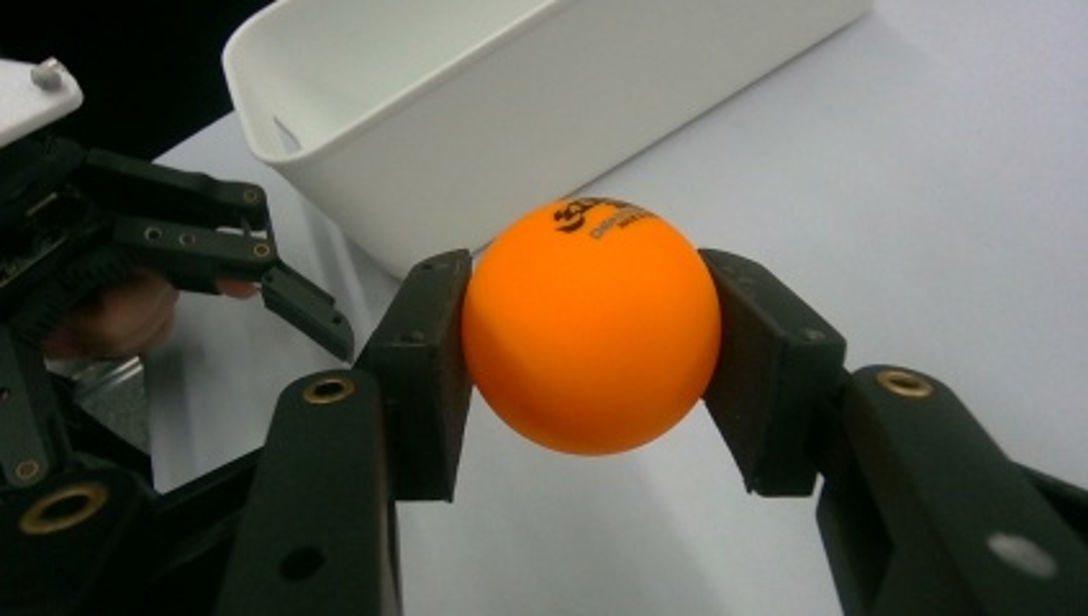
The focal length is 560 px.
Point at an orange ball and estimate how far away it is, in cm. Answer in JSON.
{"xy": [591, 322], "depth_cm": 8.1}
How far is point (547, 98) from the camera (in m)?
0.209
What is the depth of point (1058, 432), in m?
0.168
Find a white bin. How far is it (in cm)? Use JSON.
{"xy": [437, 111], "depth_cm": 18.9}
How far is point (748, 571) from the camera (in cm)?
17.2
